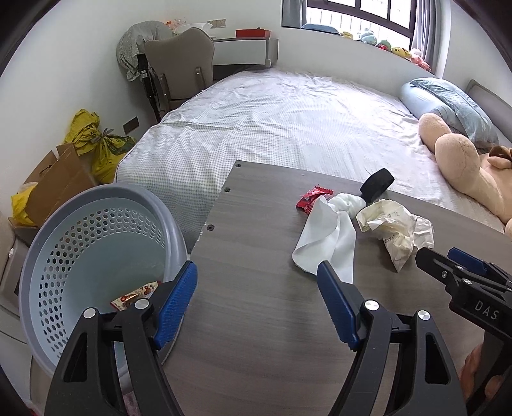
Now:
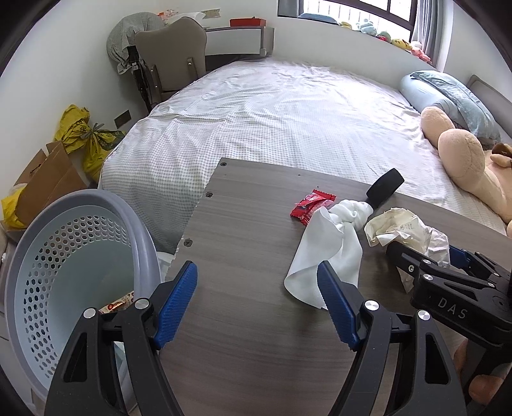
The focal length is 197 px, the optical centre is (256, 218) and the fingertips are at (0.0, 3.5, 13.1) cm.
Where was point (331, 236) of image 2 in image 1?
[329, 217]
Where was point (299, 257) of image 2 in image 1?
[303, 238]
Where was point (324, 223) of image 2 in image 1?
[324, 208]
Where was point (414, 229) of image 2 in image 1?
[400, 216]
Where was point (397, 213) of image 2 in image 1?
[384, 203]
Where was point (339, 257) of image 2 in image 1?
[336, 237]
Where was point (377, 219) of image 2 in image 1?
[367, 209]
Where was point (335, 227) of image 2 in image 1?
[332, 210]
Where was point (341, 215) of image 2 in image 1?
[337, 204]
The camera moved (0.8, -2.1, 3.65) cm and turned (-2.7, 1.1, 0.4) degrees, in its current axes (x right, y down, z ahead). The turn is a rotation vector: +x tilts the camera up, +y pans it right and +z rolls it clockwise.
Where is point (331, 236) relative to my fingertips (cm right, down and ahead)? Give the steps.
Match in image 1: (329, 217)
Lens distortion: small
Without the rotation = (329, 217) rotated by (2.7, -1.1, -0.4) degrees = (325, 207)
Shift in y = 207 - 236 = -29 px
Pixels from centre = 207 - 218 = -11 px
Depth = (focal length * move down - pixels from centre * move ahead) / shift = (197 * (-2.1) - (-11) * 3.65) / (-29) = (-413.7 - (-40.15)) / (-29) = -373.55 / (-29) = 12.9 cm
Right of the camera ≈ 5.2 cm
Down from the camera ≈ 1.2 cm
From the fingertips = (right, down, depth) - fingertips = (5.2, 1.2, 12.9) - (0.0, 3.5, 13.1) = (5.2, -2.3, -0.2) cm
Between the fingers? no
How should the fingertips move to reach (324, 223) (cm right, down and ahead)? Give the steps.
Match in image 1: (324, 208)
Lens distortion: small
Without the rotation = (324, 208) rotated by (2.7, -1.1, -0.4) degrees = (320, 198)
Shift in y = 198 - 223 = -25 px
Pixels from centre = 198 - 218 = -20 px
Depth = (focal length * move down - pixels from centre * move ahead) / shift = (197 * (-2.1) - (-20) * 3.65) / (-25) = (-413.7 - (-73)) / (-25) = -340.7 / (-25) = 13.6 cm
Right of the camera ≈ 4.9 cm
Down from the camera ≈ 0.3 cm
From the fingertips = (right, down, depth) - fingertips = (4.9, 0.3, 13.6) - (0.0, 3.5, 13.1) = (4.9, -3.2, 0.5) cm
Between the fingers? no
